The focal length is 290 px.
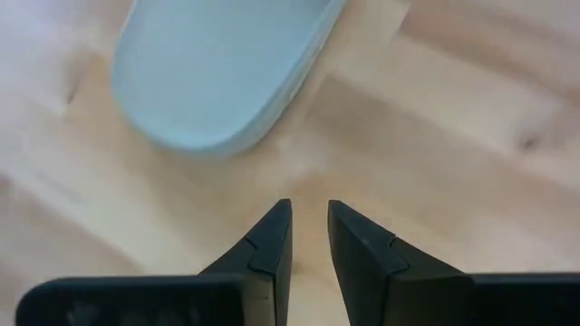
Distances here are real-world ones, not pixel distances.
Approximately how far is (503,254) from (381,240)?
0.10 metres

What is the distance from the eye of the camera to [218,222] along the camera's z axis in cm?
15.1

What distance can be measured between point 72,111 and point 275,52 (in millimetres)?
118

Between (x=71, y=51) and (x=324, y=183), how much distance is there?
0.16 m

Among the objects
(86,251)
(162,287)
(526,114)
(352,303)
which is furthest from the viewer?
(86,251)

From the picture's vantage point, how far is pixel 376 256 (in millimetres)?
67

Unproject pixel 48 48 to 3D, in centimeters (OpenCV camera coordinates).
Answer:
(-13.6, -6.4, 16.6)

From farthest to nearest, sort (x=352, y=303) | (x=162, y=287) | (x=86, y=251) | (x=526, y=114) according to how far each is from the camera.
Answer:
(x=86, y=251)
(x=526, y=114)
(x=352, y=303)
(x=162, y=287)

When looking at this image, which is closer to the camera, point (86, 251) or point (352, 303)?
point (352, 303)

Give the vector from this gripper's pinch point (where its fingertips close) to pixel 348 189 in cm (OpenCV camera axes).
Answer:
(1.8, -0.5, 3.2)

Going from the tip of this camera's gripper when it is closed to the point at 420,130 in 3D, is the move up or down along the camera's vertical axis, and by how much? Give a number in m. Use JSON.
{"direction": "up", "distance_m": 0.033}

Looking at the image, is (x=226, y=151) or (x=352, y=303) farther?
(x=226, y=151)

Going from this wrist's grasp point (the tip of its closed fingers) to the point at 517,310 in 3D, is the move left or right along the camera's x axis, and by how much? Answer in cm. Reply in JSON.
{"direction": "right", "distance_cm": 1.8}

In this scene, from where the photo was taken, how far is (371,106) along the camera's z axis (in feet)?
0.46

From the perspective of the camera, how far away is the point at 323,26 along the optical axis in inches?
5.44

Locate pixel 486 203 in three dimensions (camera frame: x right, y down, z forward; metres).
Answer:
(0.089, 0.019, 0.132)

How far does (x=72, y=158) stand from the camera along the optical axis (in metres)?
0.16

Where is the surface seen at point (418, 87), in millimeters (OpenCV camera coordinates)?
(60, -34, 137)

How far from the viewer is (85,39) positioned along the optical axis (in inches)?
6.40

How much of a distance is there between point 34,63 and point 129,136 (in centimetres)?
7.3

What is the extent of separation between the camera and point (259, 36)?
14.5 centimetres

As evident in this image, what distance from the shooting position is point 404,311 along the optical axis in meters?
0.06

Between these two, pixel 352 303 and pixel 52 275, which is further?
pixel 52 275

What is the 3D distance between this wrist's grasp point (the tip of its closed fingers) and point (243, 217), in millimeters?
53

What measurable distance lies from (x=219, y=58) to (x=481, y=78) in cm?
12.3

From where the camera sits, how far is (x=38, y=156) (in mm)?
167
